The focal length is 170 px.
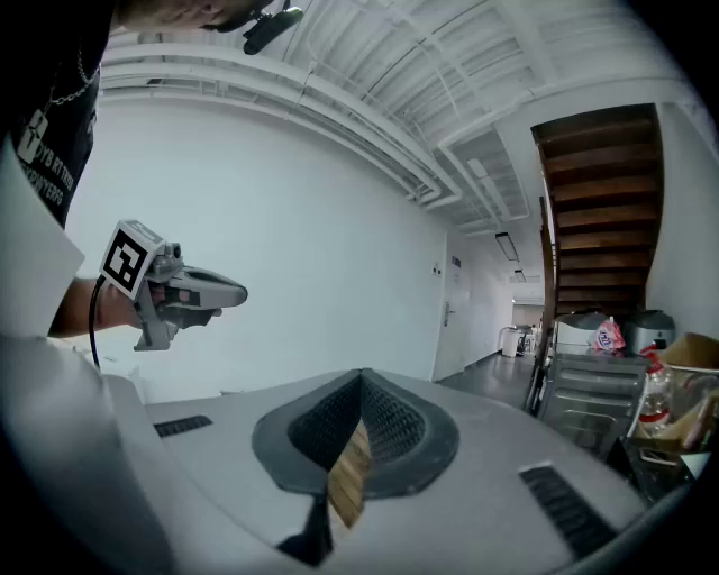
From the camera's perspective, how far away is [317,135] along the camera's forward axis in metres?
1.209

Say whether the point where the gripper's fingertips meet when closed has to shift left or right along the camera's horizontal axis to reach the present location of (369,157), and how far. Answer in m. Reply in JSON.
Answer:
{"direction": "right", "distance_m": 0.088}

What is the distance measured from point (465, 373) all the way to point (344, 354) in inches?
96.60

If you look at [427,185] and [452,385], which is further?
[452,385]

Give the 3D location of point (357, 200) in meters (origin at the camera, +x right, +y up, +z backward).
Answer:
(-0.020, 0.777, -1.424)

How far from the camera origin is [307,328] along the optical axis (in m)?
1.168

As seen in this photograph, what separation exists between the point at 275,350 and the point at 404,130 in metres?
2.087

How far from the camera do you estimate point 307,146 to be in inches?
45.72

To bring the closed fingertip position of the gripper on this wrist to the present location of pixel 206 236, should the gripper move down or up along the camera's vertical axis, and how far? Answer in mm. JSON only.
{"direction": "up", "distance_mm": 366}

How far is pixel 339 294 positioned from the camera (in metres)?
1.312

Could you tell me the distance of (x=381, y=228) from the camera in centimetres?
156.3

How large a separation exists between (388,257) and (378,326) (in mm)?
652

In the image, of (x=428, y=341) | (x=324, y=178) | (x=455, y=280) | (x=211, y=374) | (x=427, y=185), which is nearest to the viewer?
(x=211, y=374)

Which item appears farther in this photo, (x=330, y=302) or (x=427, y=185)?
(x=427, y=185)

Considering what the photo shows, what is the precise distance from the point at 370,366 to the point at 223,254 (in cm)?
144.4

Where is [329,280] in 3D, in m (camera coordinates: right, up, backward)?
(-0.229, 0.052, -1.269)

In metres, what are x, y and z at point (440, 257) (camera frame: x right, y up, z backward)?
(1.083, 0.394, -2.133)

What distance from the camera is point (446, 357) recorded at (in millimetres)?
2224

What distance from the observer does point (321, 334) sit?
1.225m

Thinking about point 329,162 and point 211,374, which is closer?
point 211,374

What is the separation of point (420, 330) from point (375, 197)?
152.3cm

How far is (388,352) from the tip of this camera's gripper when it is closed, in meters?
1.611

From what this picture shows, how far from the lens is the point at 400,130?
39.97 inches

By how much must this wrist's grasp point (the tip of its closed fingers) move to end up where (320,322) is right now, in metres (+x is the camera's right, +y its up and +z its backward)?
(-0.283, -0.212, -1.117)

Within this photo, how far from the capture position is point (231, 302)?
202mm

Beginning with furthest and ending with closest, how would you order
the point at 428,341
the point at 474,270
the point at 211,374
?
1. the point at 474,270
2. the point at 428,341
3. the point at 211,374

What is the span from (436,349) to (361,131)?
2.471 meters
